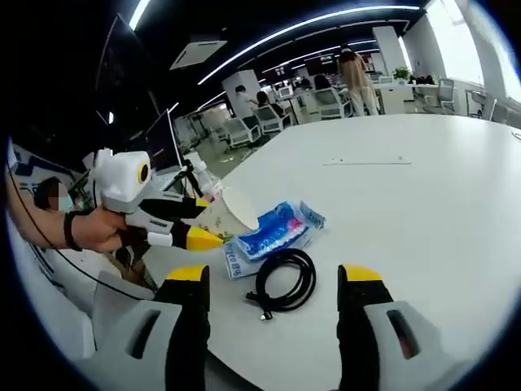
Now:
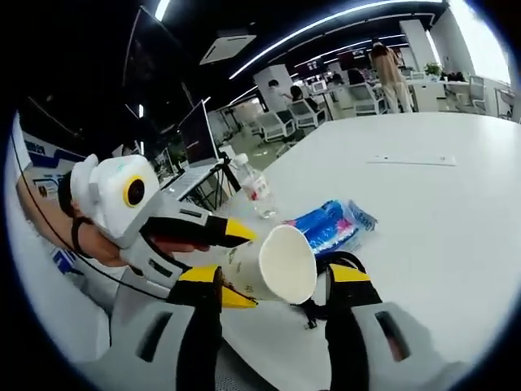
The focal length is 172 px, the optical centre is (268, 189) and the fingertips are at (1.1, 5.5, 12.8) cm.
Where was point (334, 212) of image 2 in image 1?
[285, 212]
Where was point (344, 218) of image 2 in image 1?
[295, 218]
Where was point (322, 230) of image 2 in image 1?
[274, 230]
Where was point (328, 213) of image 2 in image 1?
[279, 214]
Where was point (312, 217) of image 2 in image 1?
[265, 218]
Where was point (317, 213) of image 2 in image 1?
[270, 214]
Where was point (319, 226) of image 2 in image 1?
[271, 226]
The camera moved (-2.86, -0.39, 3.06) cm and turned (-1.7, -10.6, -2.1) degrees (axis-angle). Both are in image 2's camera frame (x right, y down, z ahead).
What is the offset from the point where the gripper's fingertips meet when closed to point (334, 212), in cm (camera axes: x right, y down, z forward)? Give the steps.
In image 1: (285, 212)
Lens distortion: too large to triangulate
Estimated depth ≈ 29.6 cm
Right of the camera ≈ 12.0 cm
Down from the camera ≈ 4.1 cm
From the fingertips = (right, down, depth) - fingertips = (12.0, 4.1, 29.6) - (1.1, 5.5, 12.8) = (10.9, -1.4, 16.8) cm
Would the fingertips close on that exact spot? no
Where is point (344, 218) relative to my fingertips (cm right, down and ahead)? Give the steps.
In image 1: (295, 218)
Lens distortion: too large to triangulate
Estimated depth ≈ 30.0 cm
Right of the camera ≈ 14.3 cm
Down from the camera ≈ 5.5 cm
From the fingertips = (right, down, depth) - fingertips = (14.3, 5.5, 30.0) - (1.1, 5.5, 12.8) = (13.2, 0.0, 17.2) cm
Would the fingertips close on that exact spot? no
